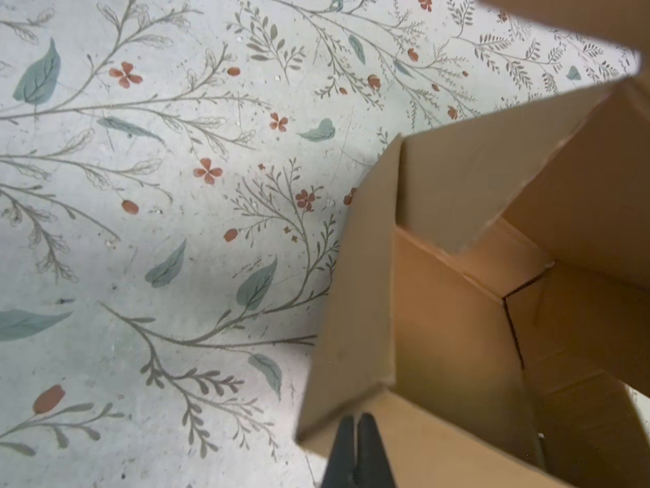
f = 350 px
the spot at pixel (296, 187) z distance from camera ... 22.0 cm
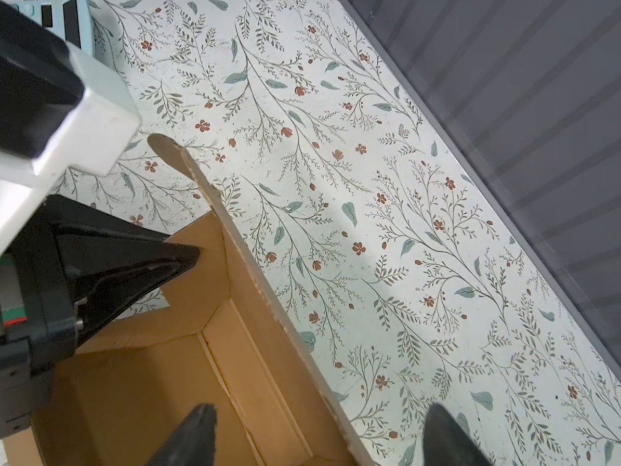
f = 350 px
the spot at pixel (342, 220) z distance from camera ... 44.0 cm
